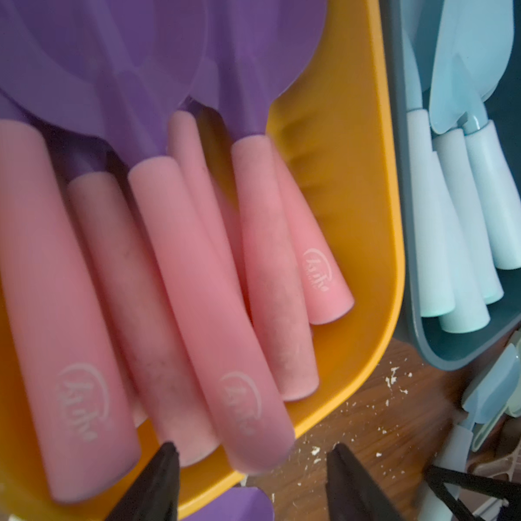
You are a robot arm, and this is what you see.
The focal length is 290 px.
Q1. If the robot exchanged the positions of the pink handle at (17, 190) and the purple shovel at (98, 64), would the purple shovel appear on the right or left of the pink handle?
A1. left

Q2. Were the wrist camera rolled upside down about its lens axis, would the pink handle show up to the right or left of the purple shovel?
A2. right

